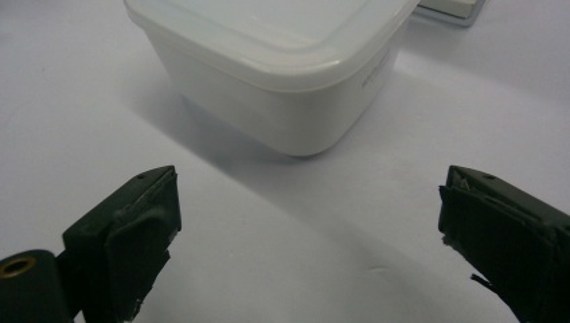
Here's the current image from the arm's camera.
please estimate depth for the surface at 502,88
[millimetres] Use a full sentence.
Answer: The surface at 502,88 sits 172 mm from the camera.
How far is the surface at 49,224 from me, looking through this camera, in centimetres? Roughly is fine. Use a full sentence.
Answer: The camera sees the surface at 49,224 at a depth of 15 cm.
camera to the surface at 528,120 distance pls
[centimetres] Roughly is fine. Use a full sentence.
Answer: The camera sees the surface at 528,120 at a depth of 16 cm.
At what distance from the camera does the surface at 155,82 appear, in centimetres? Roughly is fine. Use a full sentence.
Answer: The distance between the lens and the surface at 155,82 is 20 cm.
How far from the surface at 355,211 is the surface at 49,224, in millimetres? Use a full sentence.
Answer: The 3D distance between the surface at 49,224 and the surface at 355,211 comes to 155 mm.
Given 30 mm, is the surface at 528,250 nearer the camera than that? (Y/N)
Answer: N.
